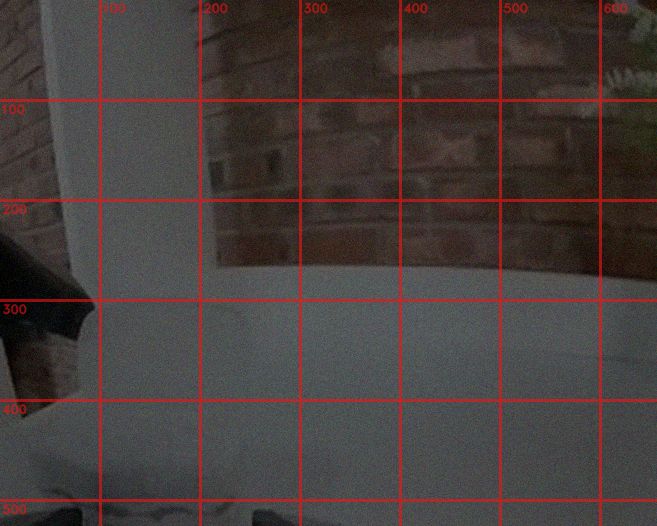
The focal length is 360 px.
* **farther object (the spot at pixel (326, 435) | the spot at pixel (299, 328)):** the spot at pixel (299, 328)
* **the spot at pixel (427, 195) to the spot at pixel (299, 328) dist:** 23.3 cm
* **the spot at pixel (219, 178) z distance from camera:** 55.6 cm
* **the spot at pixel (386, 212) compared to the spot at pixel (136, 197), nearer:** the spot at pixel (136, 197)
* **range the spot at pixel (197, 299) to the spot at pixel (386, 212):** 26.9 cm
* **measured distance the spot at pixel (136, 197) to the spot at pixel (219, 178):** 23.0 cm
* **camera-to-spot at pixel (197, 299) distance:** 44.6 cm
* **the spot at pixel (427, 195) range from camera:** 50.2 cm
